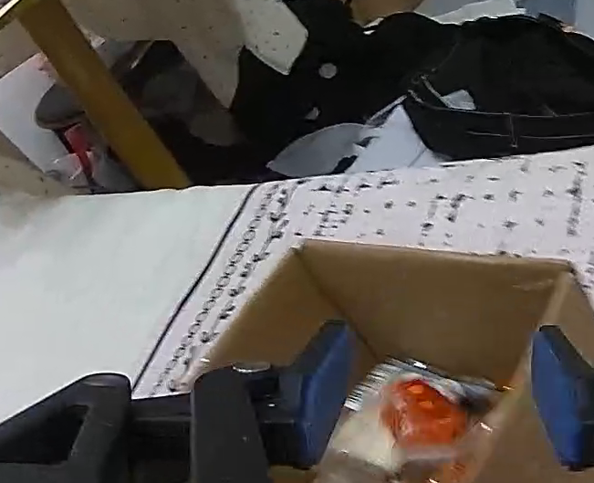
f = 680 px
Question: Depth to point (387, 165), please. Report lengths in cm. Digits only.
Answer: 110.7

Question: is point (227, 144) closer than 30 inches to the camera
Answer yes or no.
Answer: No

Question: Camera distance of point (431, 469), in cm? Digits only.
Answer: 27.4

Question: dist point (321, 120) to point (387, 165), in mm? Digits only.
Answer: 453

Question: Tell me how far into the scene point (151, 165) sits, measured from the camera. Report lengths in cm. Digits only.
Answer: 113.3

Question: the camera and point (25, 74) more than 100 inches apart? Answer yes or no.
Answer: No

